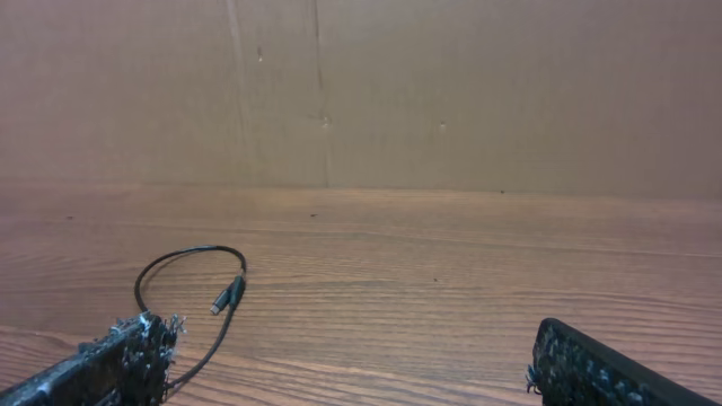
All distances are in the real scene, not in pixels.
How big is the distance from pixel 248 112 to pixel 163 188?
231 mm

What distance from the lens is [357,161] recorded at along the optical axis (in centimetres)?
62.8

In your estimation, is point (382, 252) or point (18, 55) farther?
point (18, 55)

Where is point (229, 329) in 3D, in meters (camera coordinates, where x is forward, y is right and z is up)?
(0.351, -0.124, -0.124)

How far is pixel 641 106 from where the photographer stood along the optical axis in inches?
20.37

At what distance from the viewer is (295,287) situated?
405mm

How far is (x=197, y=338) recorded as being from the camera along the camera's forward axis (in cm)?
34.3

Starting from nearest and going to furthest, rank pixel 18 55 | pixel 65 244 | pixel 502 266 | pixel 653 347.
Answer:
pixel 653 347
pixel 502 266
pixel 65 244
pixel 18 55

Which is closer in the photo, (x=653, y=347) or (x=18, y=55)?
(x=653, y=347)

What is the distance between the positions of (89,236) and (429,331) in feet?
1.652

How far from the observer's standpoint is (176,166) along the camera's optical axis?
0.695 m

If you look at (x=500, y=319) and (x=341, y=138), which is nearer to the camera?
(x=500, y=319)

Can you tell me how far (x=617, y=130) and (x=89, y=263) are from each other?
0.754 m

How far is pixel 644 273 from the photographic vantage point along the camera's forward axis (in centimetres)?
39.5

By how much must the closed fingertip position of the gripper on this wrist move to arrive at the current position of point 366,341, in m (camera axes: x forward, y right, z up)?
(0.235, 0.008, -0.091)

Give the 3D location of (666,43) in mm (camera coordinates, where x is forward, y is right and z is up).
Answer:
(483, 410, 210)

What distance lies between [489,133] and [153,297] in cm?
50.7

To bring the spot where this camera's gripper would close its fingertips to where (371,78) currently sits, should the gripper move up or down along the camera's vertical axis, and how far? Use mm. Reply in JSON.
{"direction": "up", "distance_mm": 226}

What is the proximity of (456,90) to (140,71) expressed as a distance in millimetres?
537

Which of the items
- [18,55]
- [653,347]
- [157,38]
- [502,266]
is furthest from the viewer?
[18,55]

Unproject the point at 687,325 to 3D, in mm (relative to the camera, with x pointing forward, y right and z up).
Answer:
(327, 297, -112)

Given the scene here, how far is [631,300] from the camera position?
35.9 centimetres

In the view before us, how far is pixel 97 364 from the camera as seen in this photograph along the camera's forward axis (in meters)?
0.067

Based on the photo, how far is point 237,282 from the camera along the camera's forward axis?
404 mm

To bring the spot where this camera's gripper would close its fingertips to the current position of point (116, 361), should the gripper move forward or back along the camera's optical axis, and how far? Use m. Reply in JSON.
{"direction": "back", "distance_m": 0.023}

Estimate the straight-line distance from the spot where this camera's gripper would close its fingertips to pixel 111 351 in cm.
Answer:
5.4

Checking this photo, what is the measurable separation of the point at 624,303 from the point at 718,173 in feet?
1.152
